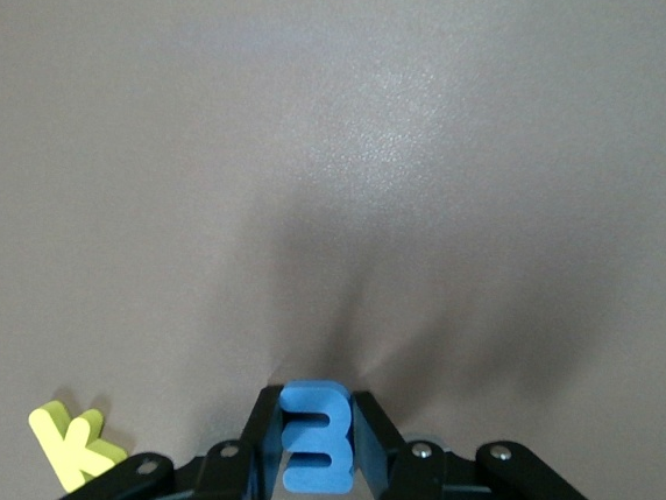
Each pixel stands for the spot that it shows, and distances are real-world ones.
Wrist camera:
The distance of the spot at pixel (x=264, y=266) from the spot at pixel (x=284, y=466) is about 7 cm.
The depth of the spot at pixel (x=500, y=448) is 11 cm.
Between the spot at pixel (x=141, y=368) and the spot at pixel (x=252, y=89), the distance is 11 cm.
Depth-wise, the spot at pixel (x=141, y=368) exceeds the spot at pixel (x=661, y=13) by 3 cm.
In camera coordinates, the spot at pixel (x=284, y=466) has a depth of 16 cm.
The spot at pixel (x=378, y=401) has a depth from the camera of 15 cm.
